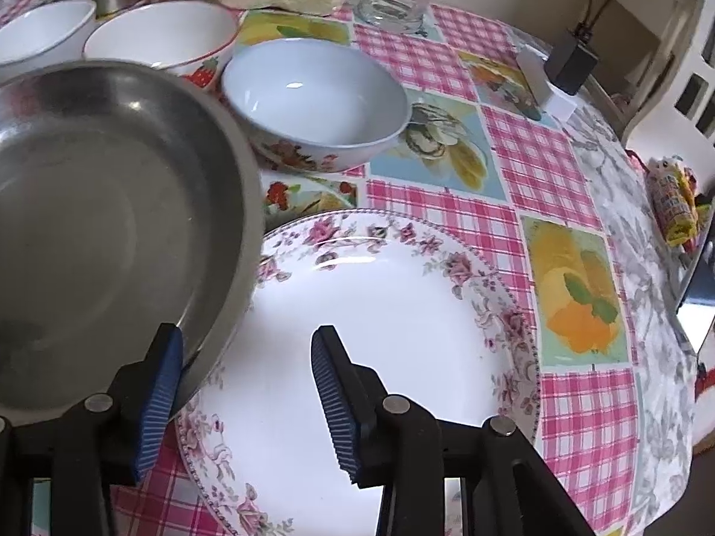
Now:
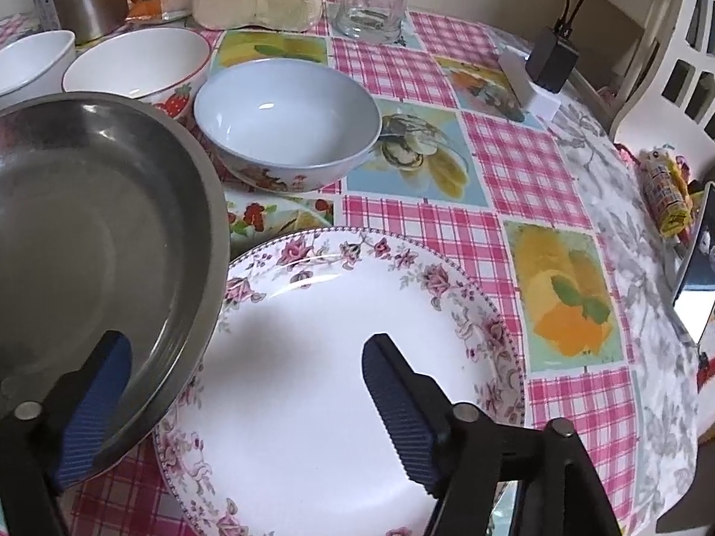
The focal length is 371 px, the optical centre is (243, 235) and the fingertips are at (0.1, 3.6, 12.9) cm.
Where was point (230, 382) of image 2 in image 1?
[253, 363]
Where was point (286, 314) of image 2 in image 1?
[311, 295]
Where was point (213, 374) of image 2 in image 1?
[235, 354]
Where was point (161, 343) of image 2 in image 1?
[186, 322]
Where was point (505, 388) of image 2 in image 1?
[522, 379]
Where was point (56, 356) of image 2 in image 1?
[66, 332]
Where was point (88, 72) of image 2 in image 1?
[110, 41]
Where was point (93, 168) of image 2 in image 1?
[114, 138]
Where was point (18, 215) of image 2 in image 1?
[31, 184]
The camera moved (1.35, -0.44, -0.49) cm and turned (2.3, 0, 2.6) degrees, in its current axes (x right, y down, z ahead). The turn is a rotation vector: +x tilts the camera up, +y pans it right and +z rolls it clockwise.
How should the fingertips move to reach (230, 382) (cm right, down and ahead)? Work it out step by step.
In image 1: (253, 363)
Lens distortion: small
Corrected for the turn = (253, 363) rotated by (-2.3, 0, -2.6) degrees = (259, 379)
Shift in x = 259 - 230 = 29 px
Pixels from centre = 259 - 243 = 16 px
Depth = (focal length * move right - pixels from centre * move ahead) / shift = (371 * 1.35 - 16 * (-0.49)) / 29 = (500.85 - (-7.84)) / 29 = 508.69 / 29 = 17.5 cm
Right of the camera ≈ -0.7 cm
Down from the camera ≈ 7.4 cm
Offset = (right, down, depth) - fingertips = (-0.7, 7.4, 17.5) - (0.1, 3.6, 12.9) = (-0.8, 3.8, 4.6) cm
Between the fingers? no
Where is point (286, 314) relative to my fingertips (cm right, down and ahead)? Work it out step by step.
In image 1: (311, 295)
Lens distortion: small
Corrected for the turn = (311, 295) rotated by (-2.3, 0, -2.6) degrees = (314, 307)
Shift in x = 314 - 286 = 28 px
Pixels from centre = 314 - 243 = 71 px
Depth = (focal length * move right - pixels from centre * move ahead) / shift = (371 * 1.35 - 71 * (-0.49)) / 28 = (500.85 - (-34.79)) / 28 = 535.64 / 28 = 19.1 cm
Right of the camera = (x - centre x) * depth / focal length = (286 - 243) * 19.1 / 371 = 2.2 cm
Down from the camera = (y - centre y) * depth / focal length = (314 - 235) * 19.1 / 371 = 4.1 cm
Offset = (right, down, depth) - fingertips = (2.2, 4.1, 19.1) - (0.1, 3.6, 12.9) = (2.1, 0.5, 6.2) cm
Between the fingers? no
